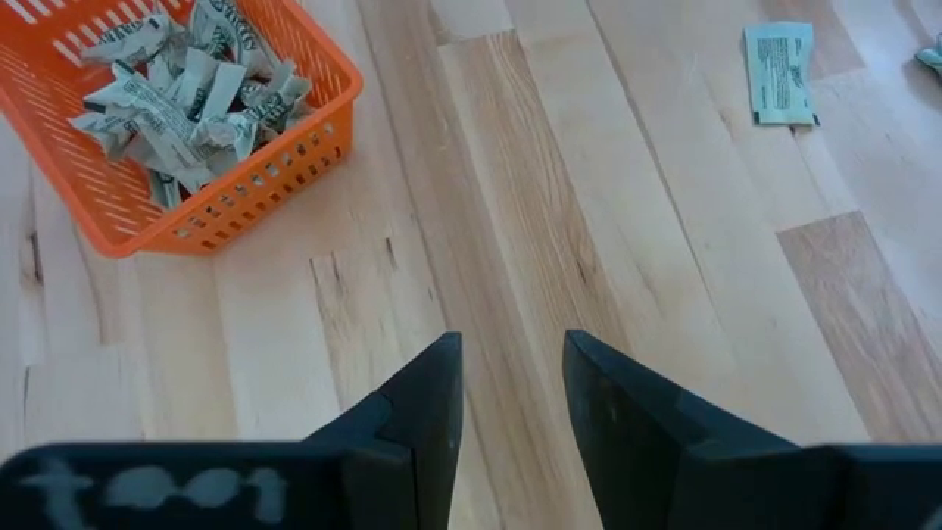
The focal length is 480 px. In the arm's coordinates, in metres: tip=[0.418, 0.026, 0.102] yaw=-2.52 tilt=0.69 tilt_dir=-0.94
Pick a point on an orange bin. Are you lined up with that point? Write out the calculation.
Orange bin: at (50, 28)
Where the gripper would land if lowered straight down: (501, 394)
Offset right in the picture ≈ -0.210 m
Offset up in the picture ≈ 0.164 m
Picture right, in the arm's axes = (cos(yaw), sin(yaw)) = (cos(-2.52), sin(-2.52)) = (-0.813, -0.582)
Picture up, in the arm's axes = (-sin(yaw), cos(yaw)) = (0.582, -0.813)
Move = offset right · picture right + offset up · picture up = -0.210 · (-0.813, -0.582) + 0.164 · (0.582, -0.813) = (0.266, -0.011) m
Goal = tip + move = (0.418, 0.026) + (0.266, -0.011) = (0.684, 0.015) m
Length of the move = √(0.266² + (-0.011)²) = 0.266 m
Lined up (within 0.02 m)? 0.266 ≥ 0.02, so no
